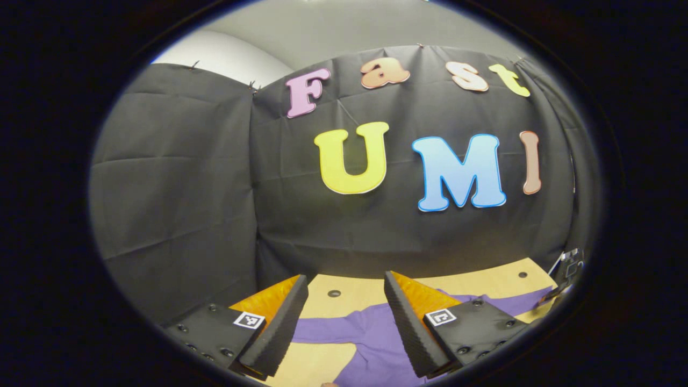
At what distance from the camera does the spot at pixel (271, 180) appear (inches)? Estimated at 36.8 in.
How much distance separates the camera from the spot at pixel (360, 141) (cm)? 73.1 cm from the camera.
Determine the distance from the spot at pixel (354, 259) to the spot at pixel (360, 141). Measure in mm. approx 614 mm
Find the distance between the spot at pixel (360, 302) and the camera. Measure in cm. About 57.2 cm.
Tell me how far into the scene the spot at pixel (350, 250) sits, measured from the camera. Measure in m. It's about 0.746 m away.
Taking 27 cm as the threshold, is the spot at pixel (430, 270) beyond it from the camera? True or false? True
